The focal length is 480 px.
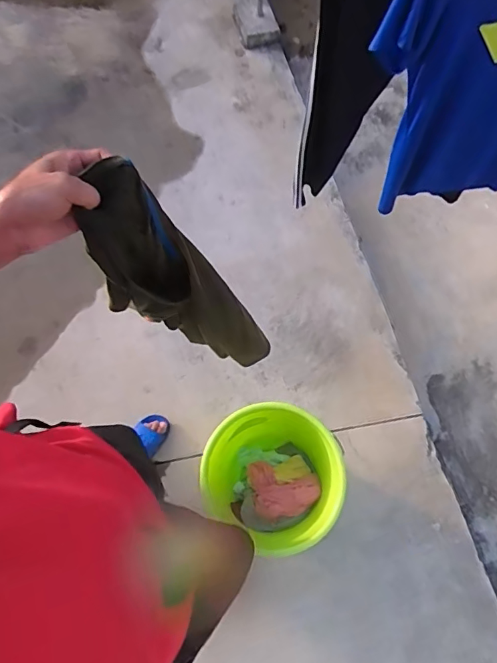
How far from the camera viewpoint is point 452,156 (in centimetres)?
85.5

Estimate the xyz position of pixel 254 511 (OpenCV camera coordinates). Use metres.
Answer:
(0.017, 0.513, 1.393)

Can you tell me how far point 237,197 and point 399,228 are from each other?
2.304 ft

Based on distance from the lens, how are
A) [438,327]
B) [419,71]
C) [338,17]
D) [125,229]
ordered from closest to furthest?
[125,229] → [419,71] → [338,17] → [438,327]

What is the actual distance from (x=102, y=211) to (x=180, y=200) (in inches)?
54.12

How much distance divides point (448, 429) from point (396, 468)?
14.59 inches

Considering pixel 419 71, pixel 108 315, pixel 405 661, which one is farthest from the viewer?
pixel 108 315

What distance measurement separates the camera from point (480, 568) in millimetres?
1421

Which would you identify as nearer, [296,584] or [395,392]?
[296,584]

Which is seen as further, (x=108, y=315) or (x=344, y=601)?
(x=108, y=315)

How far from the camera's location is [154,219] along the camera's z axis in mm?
590

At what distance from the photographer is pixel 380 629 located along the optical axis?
1389 mm

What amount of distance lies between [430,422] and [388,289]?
0.557 m

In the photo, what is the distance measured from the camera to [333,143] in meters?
1.306

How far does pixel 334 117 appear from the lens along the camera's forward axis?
124.4 centimetres

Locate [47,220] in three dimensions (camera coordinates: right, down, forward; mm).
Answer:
(-194, -108, 462)

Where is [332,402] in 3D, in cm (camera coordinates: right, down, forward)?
(27.8, 23.2, 159.2)

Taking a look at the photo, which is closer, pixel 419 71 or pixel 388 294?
pixel 419 71

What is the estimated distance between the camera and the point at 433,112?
2.466 feet

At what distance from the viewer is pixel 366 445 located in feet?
5.120

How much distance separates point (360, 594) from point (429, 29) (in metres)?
1.387

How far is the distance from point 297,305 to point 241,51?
3.896 feet

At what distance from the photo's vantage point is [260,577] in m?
1.436
